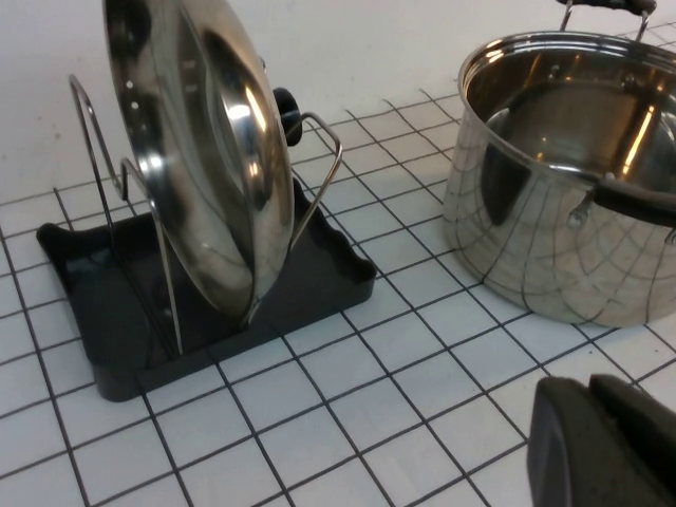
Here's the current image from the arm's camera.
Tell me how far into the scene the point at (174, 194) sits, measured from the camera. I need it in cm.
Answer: 45.2
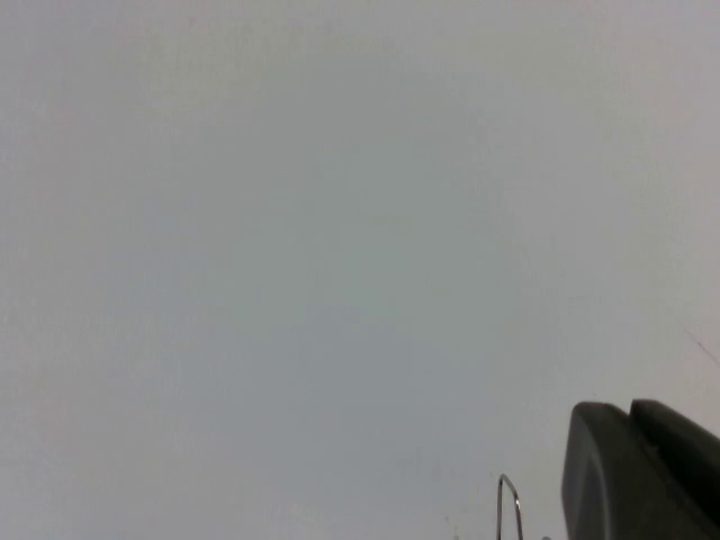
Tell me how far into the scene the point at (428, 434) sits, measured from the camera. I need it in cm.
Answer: 62.9
